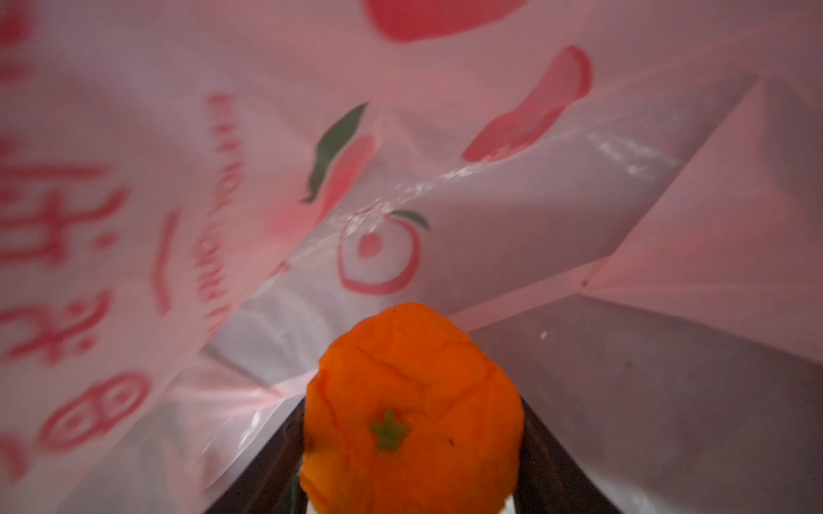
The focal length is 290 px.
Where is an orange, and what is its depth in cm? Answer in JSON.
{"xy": [413, 429], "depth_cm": 7.0}
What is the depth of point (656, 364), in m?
0.110
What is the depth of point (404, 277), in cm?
15.3
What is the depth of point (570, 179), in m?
0.135
